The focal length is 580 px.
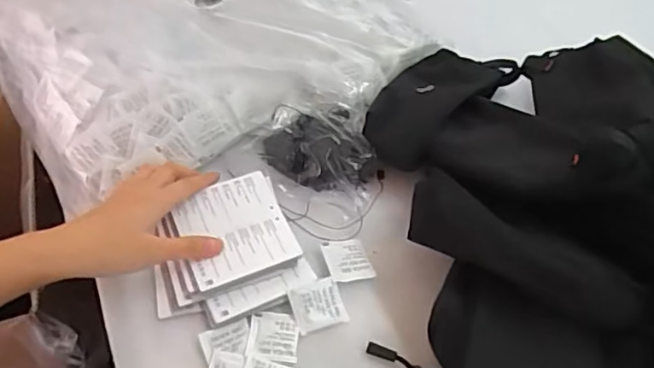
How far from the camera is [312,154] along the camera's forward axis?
560mm

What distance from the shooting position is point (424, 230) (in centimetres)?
47.9

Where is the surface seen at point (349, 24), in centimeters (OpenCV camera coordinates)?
(2.7, -18.9, 68.2)

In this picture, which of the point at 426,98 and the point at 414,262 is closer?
the point at 414,262

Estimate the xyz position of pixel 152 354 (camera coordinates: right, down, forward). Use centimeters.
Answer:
(-13.5, 13.2, 46.1)

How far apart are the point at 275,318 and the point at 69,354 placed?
0.346m

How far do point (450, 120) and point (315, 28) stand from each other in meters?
0.187

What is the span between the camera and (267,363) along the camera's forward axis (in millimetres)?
455

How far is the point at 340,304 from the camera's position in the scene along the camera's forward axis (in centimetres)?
49.1

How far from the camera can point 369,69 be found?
0.647m

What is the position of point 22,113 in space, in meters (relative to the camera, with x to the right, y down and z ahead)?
(-0.319, -0.074, 0.608)

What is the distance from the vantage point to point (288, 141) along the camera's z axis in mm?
572

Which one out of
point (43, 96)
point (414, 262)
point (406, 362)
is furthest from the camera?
point (43, 96)

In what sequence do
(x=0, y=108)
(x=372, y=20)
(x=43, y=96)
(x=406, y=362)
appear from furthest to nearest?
(x=0, y=108) > (x=372, y=20) > (x=43, y=96) > (x=406, y=362)

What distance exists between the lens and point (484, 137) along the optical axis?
20.92 inches

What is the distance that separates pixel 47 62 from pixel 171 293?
0.912ft

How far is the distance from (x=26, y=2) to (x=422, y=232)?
49.9 cm

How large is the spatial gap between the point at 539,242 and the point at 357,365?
0.550 ft

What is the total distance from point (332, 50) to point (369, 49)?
41mm

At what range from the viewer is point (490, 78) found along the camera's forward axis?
616 mm

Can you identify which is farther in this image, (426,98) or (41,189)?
(41,189)

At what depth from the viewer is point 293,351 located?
1.526 ft

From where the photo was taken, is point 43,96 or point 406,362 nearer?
point 406,362
